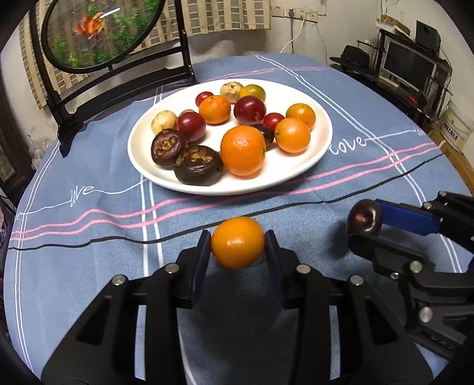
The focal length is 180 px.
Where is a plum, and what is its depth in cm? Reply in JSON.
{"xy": [363, 218], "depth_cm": 9.2}
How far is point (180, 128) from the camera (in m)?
0.190
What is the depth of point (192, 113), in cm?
19.4
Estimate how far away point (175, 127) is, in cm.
20.9
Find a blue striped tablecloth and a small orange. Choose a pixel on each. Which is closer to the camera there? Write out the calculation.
Blue striped tablecloth: pixel (89, 237), depth ≈ 13.7 cm
Small orange: pixel (238, 242), depth ≈ 10.7 cm
Compare the depths: 10.7 < 13.7
Closer to the camera: small orange
